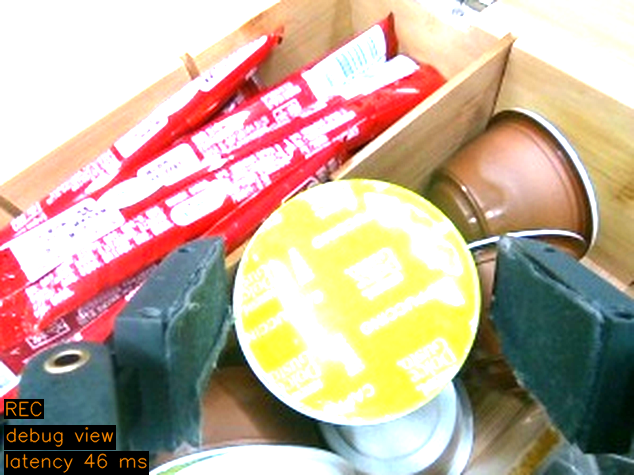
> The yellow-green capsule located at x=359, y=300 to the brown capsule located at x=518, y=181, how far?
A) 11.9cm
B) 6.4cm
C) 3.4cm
B)
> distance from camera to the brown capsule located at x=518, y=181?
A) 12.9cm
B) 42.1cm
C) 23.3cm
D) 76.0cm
A)
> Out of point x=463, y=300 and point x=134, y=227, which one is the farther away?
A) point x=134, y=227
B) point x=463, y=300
A)
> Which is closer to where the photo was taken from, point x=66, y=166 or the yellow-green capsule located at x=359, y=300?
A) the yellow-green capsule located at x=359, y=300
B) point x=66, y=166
A)
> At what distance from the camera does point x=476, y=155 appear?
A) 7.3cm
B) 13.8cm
B)
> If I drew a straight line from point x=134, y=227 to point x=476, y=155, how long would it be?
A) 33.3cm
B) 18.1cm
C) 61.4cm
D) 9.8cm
D)
